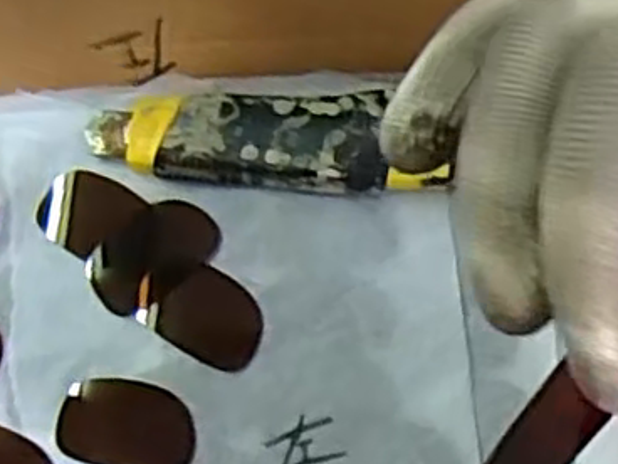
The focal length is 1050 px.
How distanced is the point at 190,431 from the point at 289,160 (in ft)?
0.347

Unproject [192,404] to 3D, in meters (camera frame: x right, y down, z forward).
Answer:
(-0.043, 0.063, 0.391)

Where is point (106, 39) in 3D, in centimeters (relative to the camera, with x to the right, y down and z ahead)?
(-7.8, -7.4, 40.5)

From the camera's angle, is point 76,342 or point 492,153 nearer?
point 492,153

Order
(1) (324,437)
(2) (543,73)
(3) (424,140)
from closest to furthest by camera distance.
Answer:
(2) (543,73), (3) (424,140), (1) (324,437)

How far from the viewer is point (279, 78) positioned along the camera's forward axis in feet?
1.352

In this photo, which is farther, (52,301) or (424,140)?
(52,301)

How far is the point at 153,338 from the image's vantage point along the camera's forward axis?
39.5cm

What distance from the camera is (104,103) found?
0.420 metres

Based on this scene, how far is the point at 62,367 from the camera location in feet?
1.293

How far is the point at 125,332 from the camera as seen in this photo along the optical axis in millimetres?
396

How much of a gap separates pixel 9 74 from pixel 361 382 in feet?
0.599

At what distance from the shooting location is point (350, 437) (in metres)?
0.383

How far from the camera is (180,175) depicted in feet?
1.333

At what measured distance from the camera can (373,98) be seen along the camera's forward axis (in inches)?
15.82

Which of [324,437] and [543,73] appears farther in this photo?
[324,437]

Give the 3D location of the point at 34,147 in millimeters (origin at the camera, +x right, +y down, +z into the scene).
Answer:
(-108, -34, 420)

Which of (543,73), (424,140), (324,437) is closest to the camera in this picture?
(543,73)

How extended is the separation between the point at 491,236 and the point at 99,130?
270 millimetres

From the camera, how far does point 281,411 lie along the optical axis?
15.27 inches

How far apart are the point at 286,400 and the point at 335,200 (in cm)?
7.7

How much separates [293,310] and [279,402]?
3.4 cm

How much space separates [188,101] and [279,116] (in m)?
0.037
